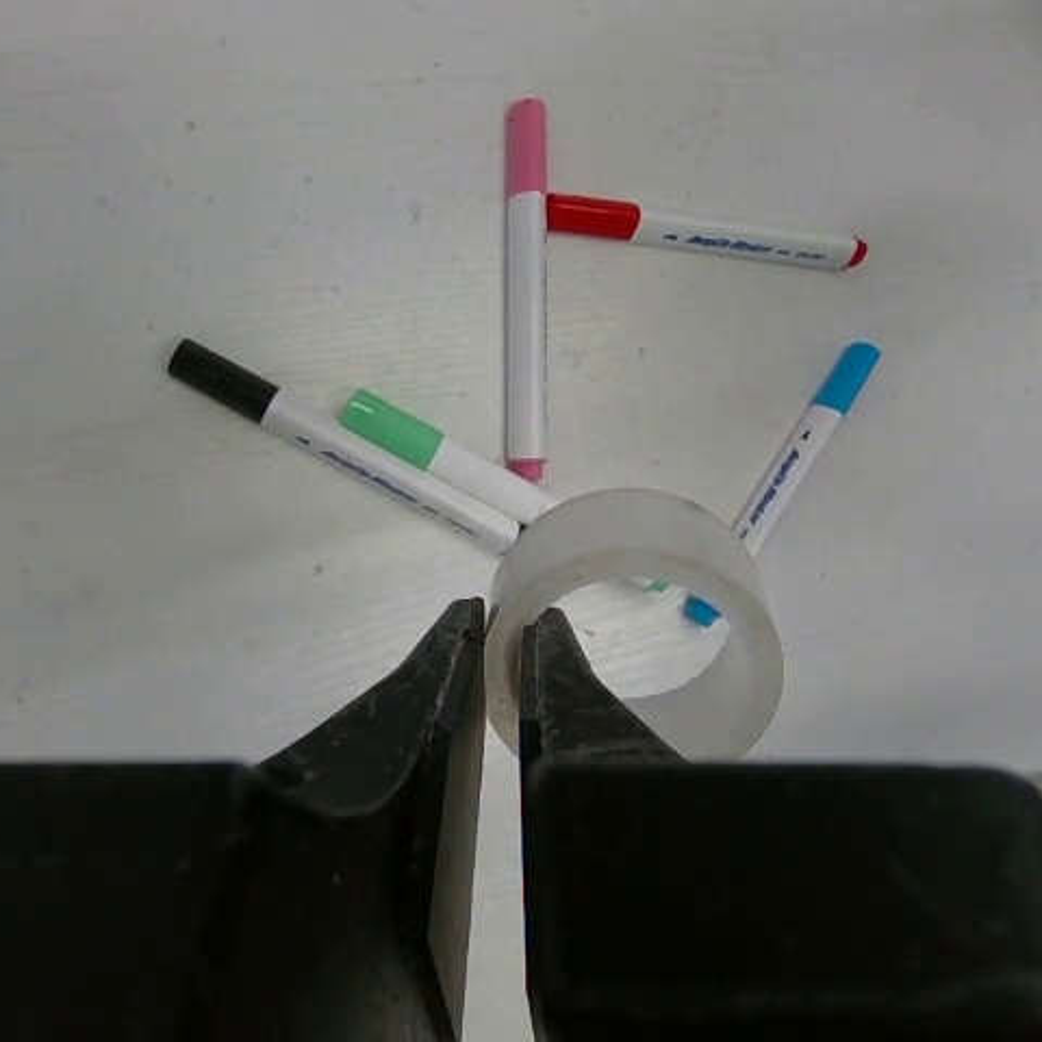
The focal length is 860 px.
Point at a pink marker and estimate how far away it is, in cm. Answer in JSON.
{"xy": [528, 285], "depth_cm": 27.6}
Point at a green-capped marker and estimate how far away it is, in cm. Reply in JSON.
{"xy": [430, 456], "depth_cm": 26.6}
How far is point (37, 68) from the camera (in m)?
0.237
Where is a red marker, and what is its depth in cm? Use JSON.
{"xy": [706, 229], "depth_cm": 29.6}
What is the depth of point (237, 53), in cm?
25.3
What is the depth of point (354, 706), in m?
0.096
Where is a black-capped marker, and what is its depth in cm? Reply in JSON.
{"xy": [276, 411], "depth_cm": 25.3}
